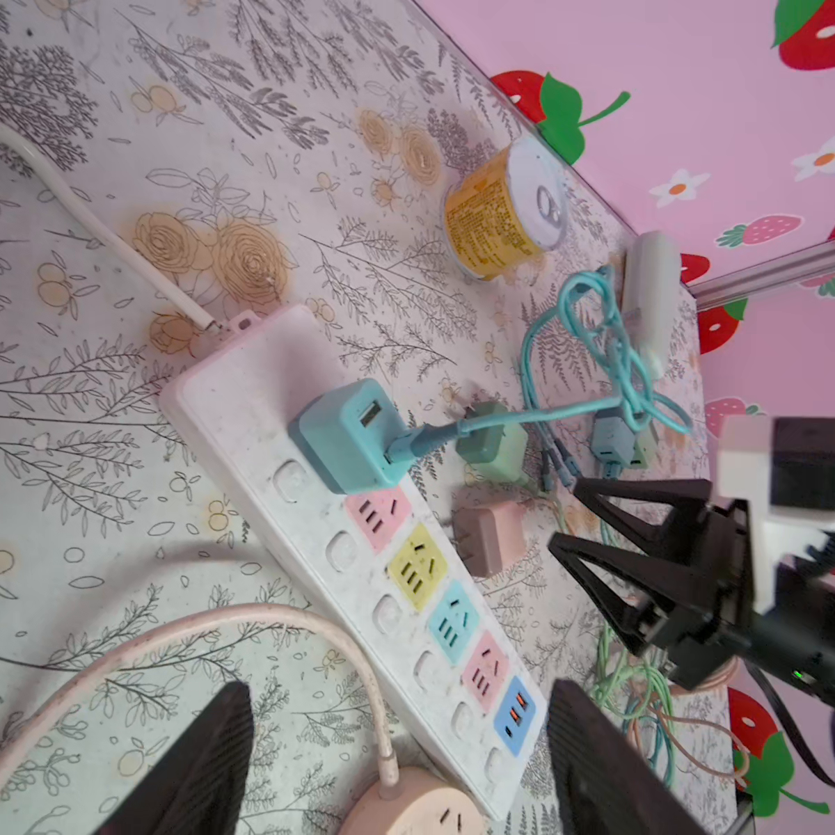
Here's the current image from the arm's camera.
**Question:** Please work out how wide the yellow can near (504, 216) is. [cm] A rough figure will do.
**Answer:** roughly 7 centimetres

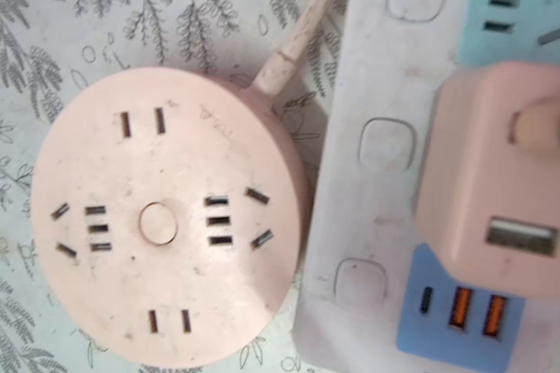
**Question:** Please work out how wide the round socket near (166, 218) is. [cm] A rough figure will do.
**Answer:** roughly 10 centimetres

